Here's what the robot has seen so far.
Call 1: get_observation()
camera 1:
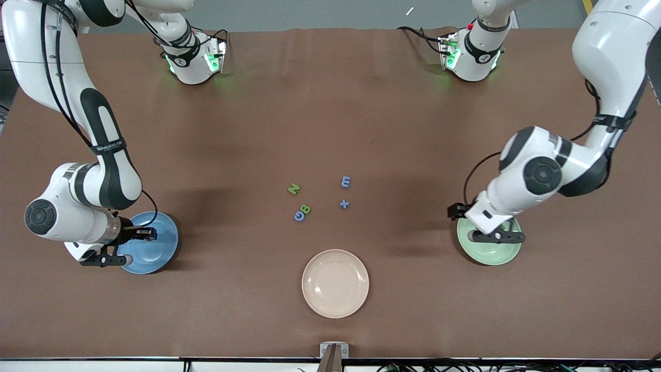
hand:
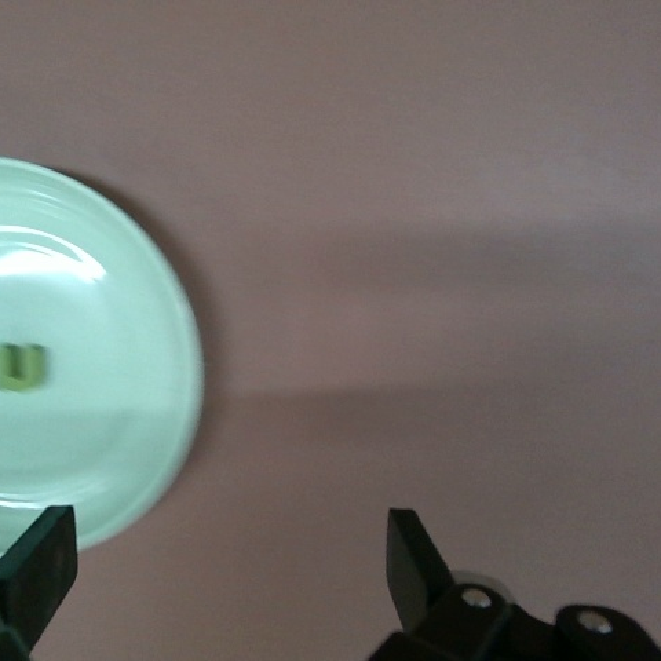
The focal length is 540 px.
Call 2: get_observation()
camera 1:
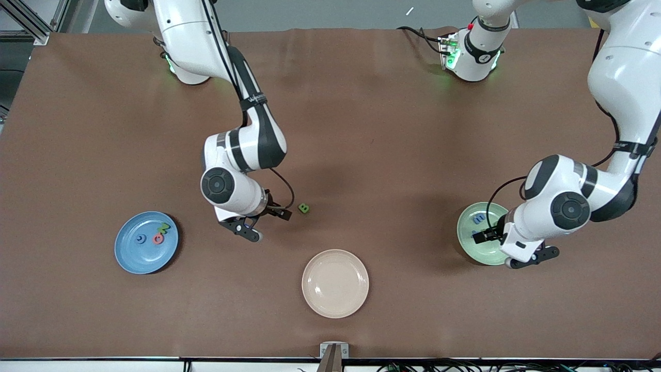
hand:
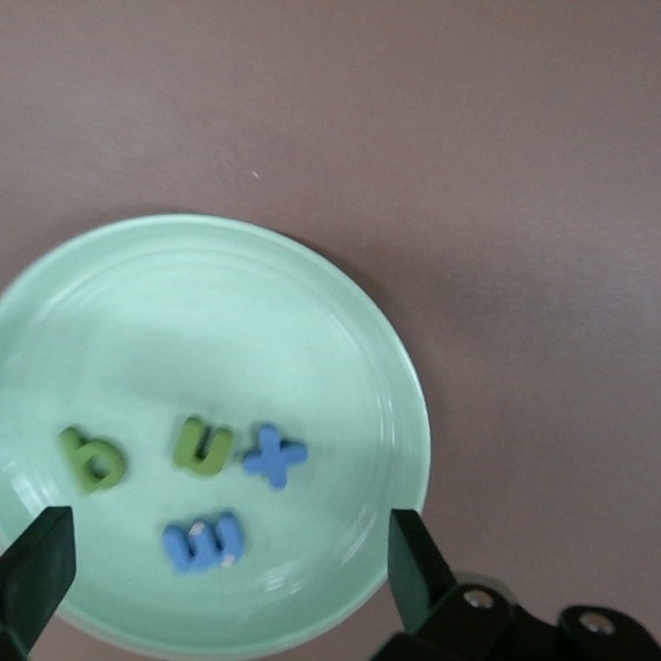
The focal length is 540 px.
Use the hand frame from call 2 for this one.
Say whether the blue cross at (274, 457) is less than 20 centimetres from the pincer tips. Yes
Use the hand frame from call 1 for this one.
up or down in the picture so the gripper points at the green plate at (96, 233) Up
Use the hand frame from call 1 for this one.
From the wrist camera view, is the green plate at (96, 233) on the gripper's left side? Yes
